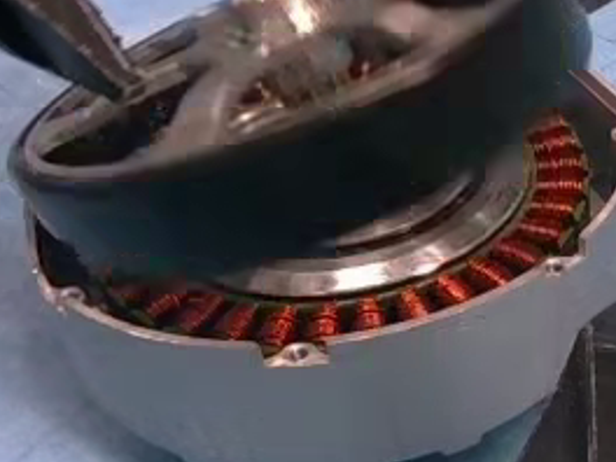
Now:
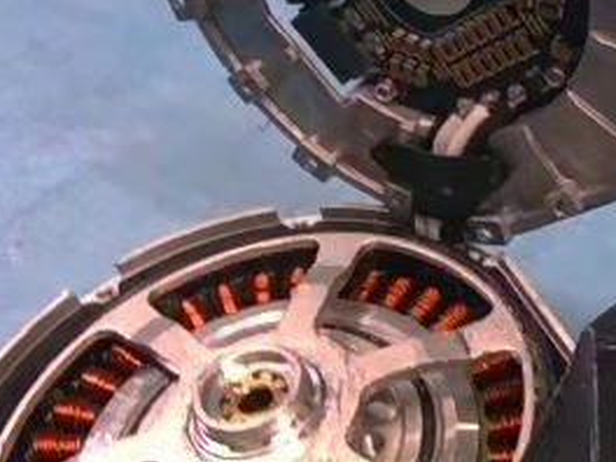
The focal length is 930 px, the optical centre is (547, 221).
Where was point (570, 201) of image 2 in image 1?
out of view
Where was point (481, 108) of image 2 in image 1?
out of view
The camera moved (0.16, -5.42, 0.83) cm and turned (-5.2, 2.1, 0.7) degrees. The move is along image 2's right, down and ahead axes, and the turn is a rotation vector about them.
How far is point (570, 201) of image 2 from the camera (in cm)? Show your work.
Match in image 1: out of view, so can't triangulate
Estimated depth ≈ 14.8 cm
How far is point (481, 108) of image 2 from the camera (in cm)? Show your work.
Match in image 1: out of view, so can't triangulate
Estimated depth ≈ 14.7 cm
